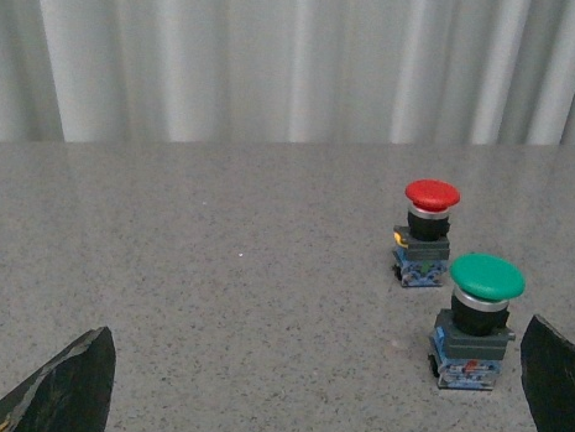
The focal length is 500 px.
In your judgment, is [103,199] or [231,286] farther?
[103,199]

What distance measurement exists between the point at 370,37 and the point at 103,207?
38.6 centimetres

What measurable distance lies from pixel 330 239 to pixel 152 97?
34.5 cm

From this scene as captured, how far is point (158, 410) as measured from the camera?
0.870 ft

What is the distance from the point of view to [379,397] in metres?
0.280

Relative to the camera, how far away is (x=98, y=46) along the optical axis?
1.995 feet

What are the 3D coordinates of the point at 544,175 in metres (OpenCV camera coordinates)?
(0.304, -0.048, 0.598)

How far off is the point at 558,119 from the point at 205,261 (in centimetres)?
54.4

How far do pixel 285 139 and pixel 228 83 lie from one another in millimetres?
104

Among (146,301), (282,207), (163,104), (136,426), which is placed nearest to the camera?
(136,426)

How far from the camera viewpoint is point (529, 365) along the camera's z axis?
0.321 feet

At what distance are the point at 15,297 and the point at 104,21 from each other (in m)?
0.390

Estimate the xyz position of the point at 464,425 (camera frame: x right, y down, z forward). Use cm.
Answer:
(9.6, 11.3, 26.7)

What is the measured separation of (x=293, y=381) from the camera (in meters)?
0.288

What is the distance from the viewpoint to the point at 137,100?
648 millimetres

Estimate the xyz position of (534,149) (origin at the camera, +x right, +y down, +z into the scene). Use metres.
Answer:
(0.332, -0.089, 0.681)

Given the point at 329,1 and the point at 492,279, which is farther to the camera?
the point at 329,1

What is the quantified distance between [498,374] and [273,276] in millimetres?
170

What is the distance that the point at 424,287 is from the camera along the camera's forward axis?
380 mm

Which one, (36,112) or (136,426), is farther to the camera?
(36,112)

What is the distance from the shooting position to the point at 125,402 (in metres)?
0.268

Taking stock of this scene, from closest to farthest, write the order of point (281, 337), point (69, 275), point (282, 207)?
point (281, 337) < point (69, 275) < point (282, 207)

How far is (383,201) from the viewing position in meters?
0.515
